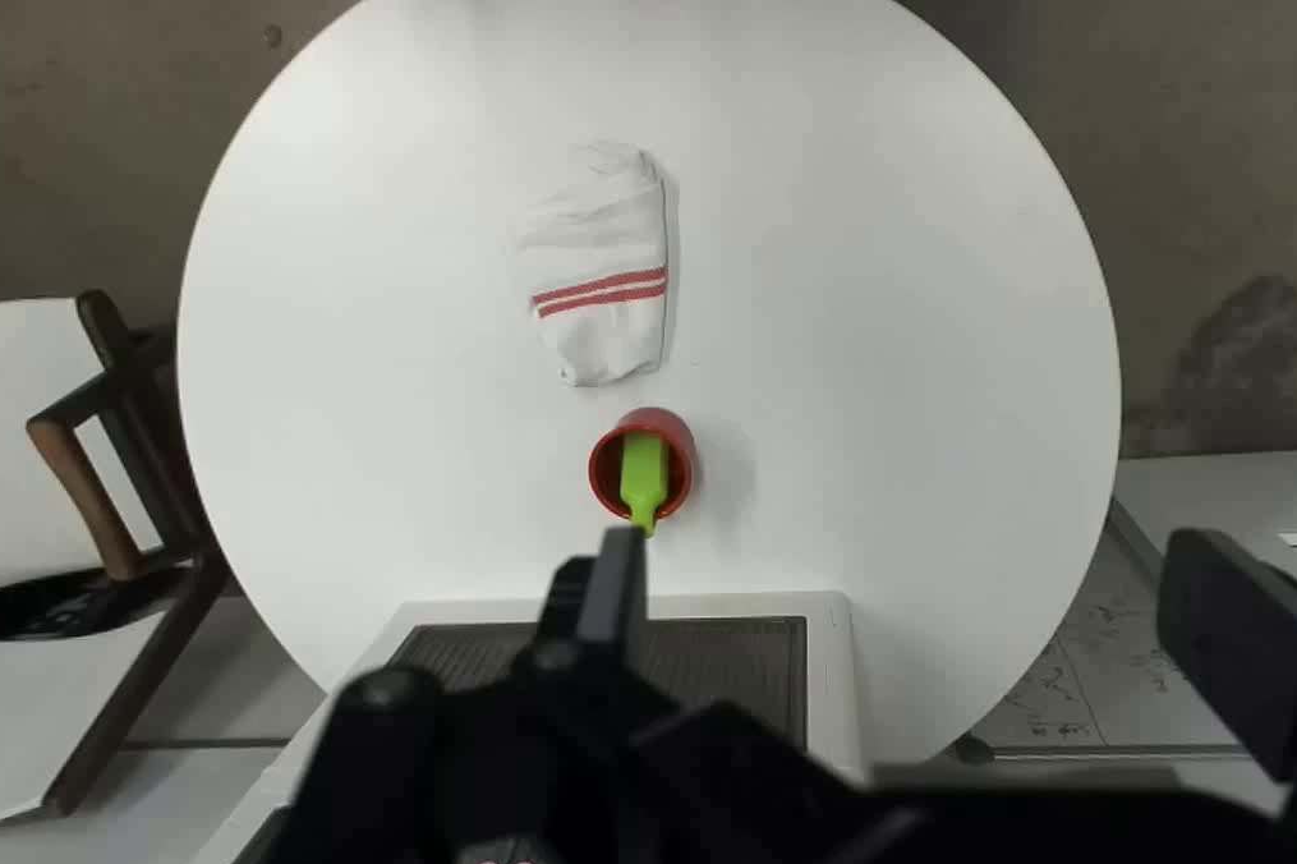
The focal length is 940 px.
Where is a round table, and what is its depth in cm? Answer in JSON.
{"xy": [887, 321], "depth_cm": 82.8}
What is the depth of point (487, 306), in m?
0.860
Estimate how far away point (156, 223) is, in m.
1.696
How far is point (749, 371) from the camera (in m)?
0.856
